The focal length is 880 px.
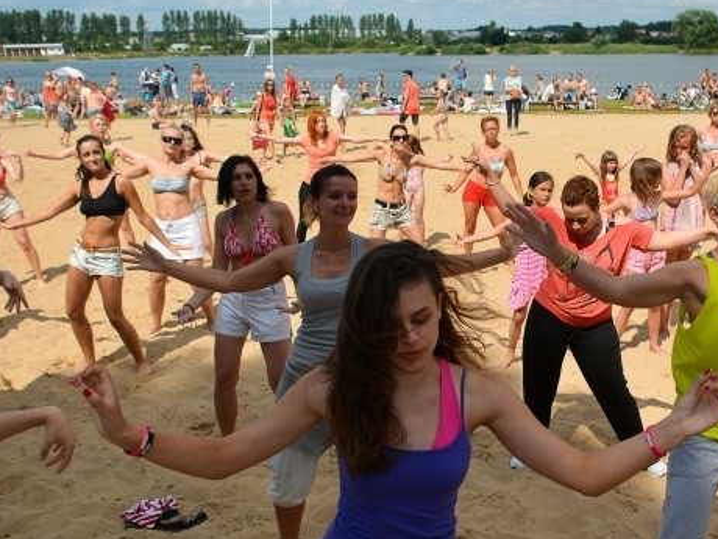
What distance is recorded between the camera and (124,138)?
85.3ft

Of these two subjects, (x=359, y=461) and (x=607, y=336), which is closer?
(x=359, y=461)

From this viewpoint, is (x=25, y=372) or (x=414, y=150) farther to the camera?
(x=414, y=150)

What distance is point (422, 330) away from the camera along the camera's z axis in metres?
2.57

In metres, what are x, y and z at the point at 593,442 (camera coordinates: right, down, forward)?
(1.78, 1.31, 6.48)

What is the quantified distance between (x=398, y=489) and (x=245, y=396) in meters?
5.21

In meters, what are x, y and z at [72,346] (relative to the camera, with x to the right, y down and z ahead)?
(-2.86, 0.78, 9.23)

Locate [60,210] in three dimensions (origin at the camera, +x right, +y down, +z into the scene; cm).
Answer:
(-267, -52, 836)

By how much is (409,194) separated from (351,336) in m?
9.51

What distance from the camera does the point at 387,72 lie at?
78.1 meters

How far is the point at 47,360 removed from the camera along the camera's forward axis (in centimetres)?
891

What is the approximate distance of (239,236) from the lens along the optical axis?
611 centimetres

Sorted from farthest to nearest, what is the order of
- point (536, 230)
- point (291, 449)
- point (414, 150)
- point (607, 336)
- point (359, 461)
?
point (414, 150) → point (607, 336) → point (291, 449) → point (536, 230) → point (359, 461)

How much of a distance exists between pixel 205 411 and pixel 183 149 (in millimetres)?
3333

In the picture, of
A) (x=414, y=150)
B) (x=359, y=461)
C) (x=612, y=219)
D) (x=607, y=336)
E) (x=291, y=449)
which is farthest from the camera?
(x=414, y=150)

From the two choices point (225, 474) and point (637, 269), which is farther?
point (637, 269)

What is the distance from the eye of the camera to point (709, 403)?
8.42 ft

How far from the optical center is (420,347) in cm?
257

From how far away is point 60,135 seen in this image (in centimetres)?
2835

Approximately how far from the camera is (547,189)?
698 cm

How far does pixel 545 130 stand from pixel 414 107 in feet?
12.7

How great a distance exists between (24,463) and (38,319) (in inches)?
156

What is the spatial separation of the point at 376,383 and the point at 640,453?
33.1 inches
